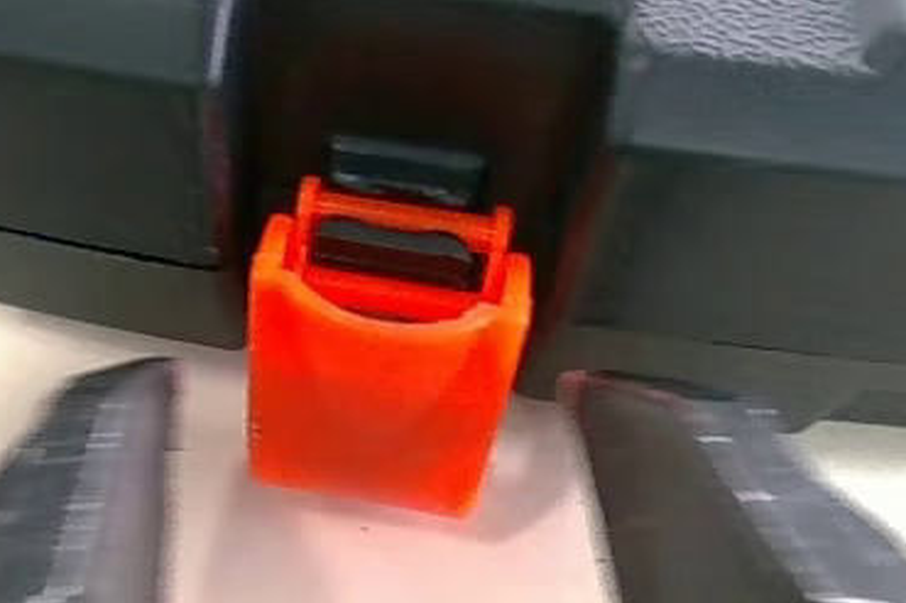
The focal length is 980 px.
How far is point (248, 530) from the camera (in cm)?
12.9
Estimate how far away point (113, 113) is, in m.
0.10
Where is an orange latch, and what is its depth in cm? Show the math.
Location: (385, 354)
Edges: (247, 324), (518, 369)
Size in the image = √((518 − 247)² + (369 − 324)²) = 275 px
True size ≈ 2.8 cm
Depth = focal length × true size ÷ size in the image = 980 × 2.8 ÷ 275 = 10.0 cm
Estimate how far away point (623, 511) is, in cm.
9.9
